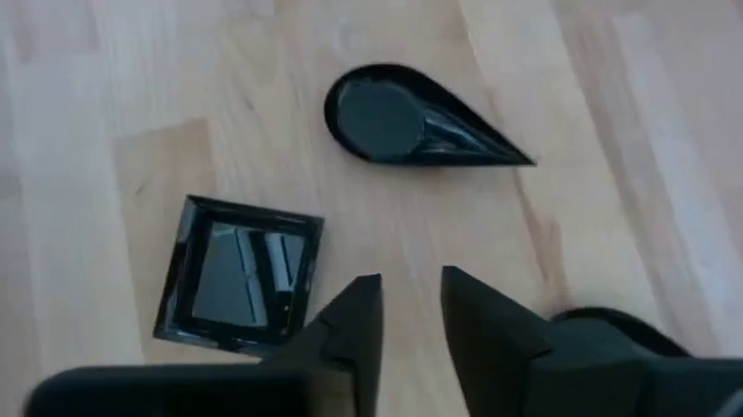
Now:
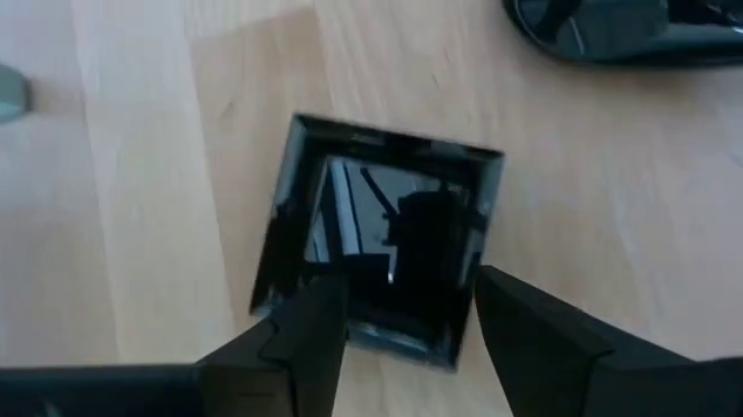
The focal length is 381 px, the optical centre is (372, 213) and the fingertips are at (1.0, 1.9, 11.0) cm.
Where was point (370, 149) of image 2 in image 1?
[242, 216]
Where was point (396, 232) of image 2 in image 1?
[259, 271]
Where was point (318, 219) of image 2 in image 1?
[206, 264]
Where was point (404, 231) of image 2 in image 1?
[264, 270]
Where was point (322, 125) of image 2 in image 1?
[208, 203]
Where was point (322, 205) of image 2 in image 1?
[208, 257]
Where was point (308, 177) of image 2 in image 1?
[197, 238]
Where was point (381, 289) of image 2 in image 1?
[250, 312]
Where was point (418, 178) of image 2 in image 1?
[273, 234]
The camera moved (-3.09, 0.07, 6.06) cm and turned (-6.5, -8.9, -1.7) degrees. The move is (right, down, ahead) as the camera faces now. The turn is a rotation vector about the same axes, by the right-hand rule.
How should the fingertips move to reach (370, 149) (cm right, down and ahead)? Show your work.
Same point in image 1: (242, 216)
Lens distortion: small
With the camera's turn undone = (242, 216) rotated by (6.5, 8.9, 1.7) degrees = (305, 170)
Parallax in x = 305 - 370 = -65 px
Pixels from centre = 305 - 372 = -67 px
Depth = (focal length × move right - pixels from centre × move ahead) / parallax = (381 × (-3.09) - (-67) × 6.06) / (-65) = (-1177.29 - (-406.02)) / (-65) = -771.27 / (-65) = 11.9 cm
Right of the camera = (x - centre x) × depth / focal length = (370 - 372) × 11.9 / 381 = -0.1 cm
Down from the camera = (y - centre y) × depth / focal length = (149 - 213) × 11.9 / 381 = -2.0 cm
Offset = (right, down, depth) - fingertips = (-0.1, -2.0, 11.9) - (1.0, 1.9, 11.0) = (-1.1, -3.9, 0.9) cm
Between the fingers? no
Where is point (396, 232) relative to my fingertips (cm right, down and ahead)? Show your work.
Same point in image 1: (259, 271)
Lens distortion: small
With the camera's turn undone = (259, 271) rotated by (6.5, 8.9, 1.7) degrees = (321, 224)
Parallax in x = 321 - 396 = -75 px
Pixels from centre = 321 - 372 = -51 px
Depth = (focal length × move right - pixels from centre × move ahead) / parallax = (381 × (-3.09) - (-51) × 6.06) / (-75) = (-1177.29 - (-309.06)) / (-75) = -868.23 / (-75) = 11.6 cm
Right of the camera = (x - centre x) × depth / focal length = (396 - 372) × 11.6 / 381 = 0.7 cm
Down from the camera = (y - centre y) × depth / focal length = (232 - 213) × 11.6 / 381 = 0.6 cm
Offset = (right, down, depth) - fingertips = (0.7, 0.6, 11.6) - (1.0, 1.9, 11.0) = (-0.3, -1.3, 0.6) cm
Between the fingers? maybe
